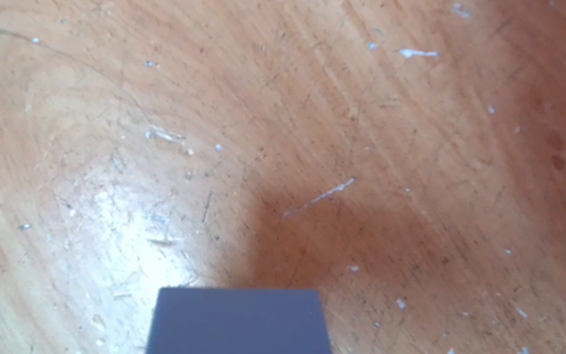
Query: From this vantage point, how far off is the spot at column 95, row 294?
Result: 0.121 metres
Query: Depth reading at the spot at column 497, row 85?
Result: 0.113 metres
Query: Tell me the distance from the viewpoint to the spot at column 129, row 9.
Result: 0.107 metres
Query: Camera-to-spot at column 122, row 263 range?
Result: 0.119 metres
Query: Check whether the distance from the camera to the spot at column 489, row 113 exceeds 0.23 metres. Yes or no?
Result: no
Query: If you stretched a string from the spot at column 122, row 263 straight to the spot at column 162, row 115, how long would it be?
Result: 0.042 metres
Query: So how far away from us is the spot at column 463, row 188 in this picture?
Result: 0.117 metres
